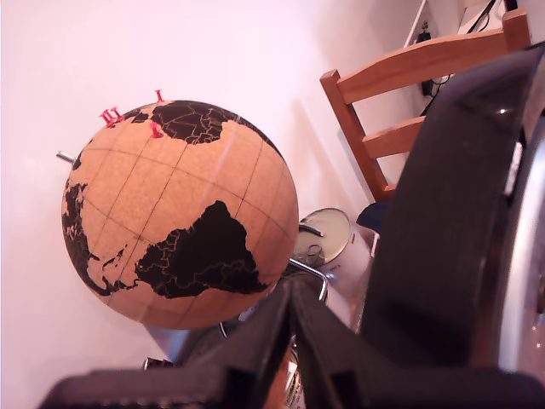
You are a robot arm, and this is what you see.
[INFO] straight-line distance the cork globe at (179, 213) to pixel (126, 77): 0.281 m.
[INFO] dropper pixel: Not found.
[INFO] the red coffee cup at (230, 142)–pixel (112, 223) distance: Can't see any red coffee cup.
